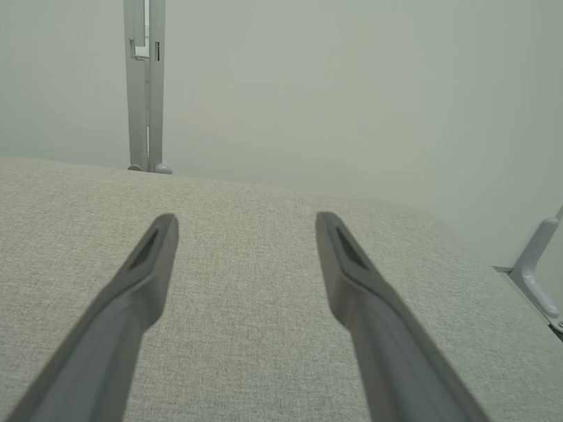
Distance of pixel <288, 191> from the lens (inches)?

Around 18.9 inches.

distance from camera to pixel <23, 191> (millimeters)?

Depth: 341 millimeters.

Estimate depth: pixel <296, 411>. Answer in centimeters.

21.7 centimeters from the camera.

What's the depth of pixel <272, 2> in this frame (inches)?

It's 24.4 inches away.

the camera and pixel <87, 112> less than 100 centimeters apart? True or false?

True.

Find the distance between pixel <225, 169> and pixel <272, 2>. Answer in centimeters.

About 35.3 centimeters apart.

